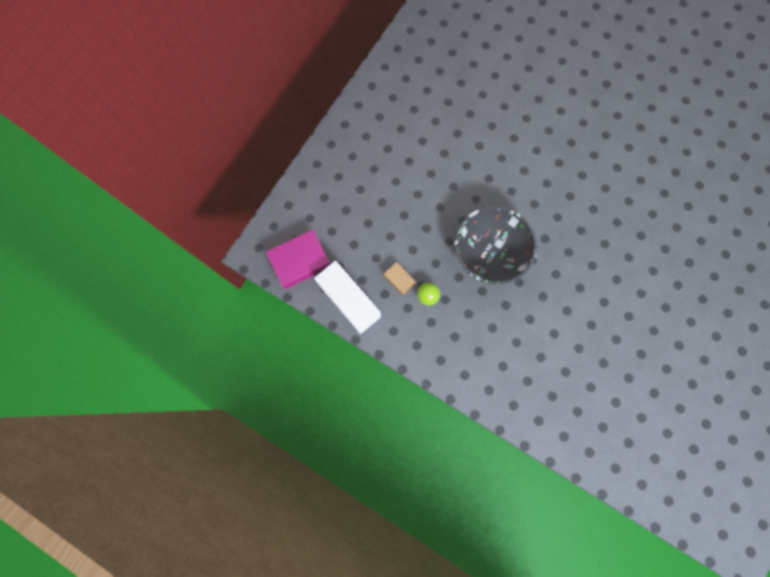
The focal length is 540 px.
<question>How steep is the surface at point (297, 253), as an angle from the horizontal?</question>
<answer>about 0°</answer>
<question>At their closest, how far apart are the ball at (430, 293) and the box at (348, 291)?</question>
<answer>about 3 in</answer>
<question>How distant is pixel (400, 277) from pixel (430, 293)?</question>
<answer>about 3 in</answer>
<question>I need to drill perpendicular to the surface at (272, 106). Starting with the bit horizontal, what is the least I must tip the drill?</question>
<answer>about 0°</answer>
